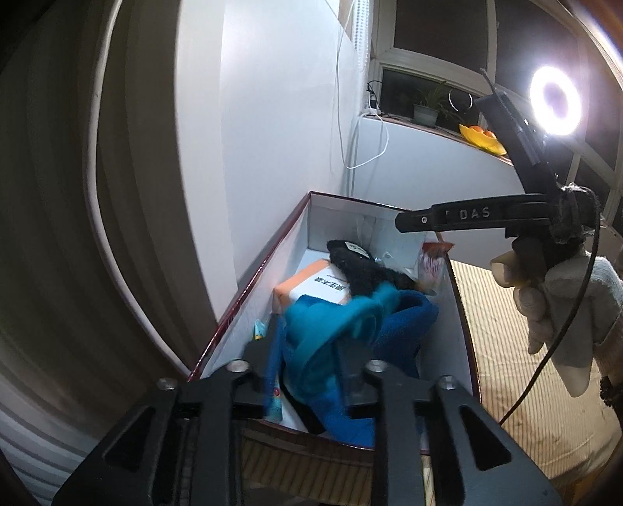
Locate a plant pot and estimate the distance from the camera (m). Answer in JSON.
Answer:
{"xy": [425, 115], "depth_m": 0.990}

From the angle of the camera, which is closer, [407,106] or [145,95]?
[145,95]

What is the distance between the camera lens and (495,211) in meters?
0.112

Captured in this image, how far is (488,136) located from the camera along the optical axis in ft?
1.798

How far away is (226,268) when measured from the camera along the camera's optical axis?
0.503 ft

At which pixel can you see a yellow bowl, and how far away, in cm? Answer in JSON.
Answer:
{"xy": [481, 138], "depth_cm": 54.2}

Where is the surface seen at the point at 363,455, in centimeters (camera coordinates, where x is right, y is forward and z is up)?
(3.2, 9.8, -11.1)

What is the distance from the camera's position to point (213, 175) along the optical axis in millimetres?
115

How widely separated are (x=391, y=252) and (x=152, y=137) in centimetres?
35.0

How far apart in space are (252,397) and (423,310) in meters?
0.142

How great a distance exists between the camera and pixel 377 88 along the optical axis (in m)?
1.075

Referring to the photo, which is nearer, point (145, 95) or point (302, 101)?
point (145, 95)

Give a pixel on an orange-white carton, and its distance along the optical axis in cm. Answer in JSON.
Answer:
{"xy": [312, 288], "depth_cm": 25.0}

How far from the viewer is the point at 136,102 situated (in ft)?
0.233

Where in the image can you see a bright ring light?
(555, 101)

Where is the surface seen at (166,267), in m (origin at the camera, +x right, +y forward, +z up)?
(-0.090, 0.134, -0.006)

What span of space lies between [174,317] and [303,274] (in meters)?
0.151

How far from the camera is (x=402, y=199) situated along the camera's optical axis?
70.8cm

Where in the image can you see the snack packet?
(430,269)

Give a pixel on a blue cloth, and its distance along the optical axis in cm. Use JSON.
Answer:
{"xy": [405, 331], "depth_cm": 16.5}

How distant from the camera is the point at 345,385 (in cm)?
7.4

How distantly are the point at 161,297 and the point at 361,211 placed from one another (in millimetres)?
278
